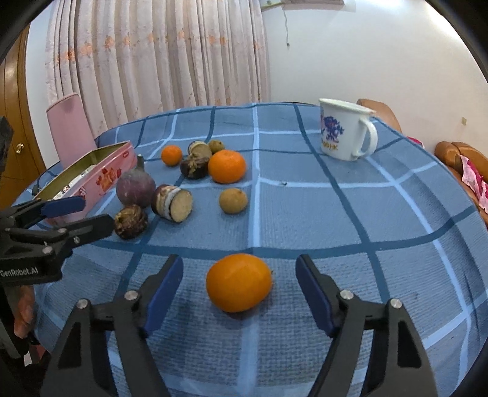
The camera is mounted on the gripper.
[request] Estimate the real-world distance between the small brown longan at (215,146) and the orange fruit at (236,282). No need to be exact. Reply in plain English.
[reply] The distance is about 256 mm.
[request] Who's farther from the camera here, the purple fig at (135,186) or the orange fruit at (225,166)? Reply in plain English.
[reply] The orange fruit, by depth.
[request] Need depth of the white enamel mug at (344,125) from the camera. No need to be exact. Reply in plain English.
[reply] Its depth is about 237 mm.
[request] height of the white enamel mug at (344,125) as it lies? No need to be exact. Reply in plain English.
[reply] It's 91 mm tall.
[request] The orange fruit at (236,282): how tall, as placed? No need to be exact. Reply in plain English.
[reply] I'd say 30 mm.
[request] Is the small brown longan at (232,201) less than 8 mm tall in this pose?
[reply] no
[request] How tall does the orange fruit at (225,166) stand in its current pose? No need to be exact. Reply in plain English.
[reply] It stands 33 mm high.
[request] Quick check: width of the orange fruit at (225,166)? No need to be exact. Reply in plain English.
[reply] Looks like 47 mm.
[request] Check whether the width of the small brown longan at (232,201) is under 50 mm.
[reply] yes
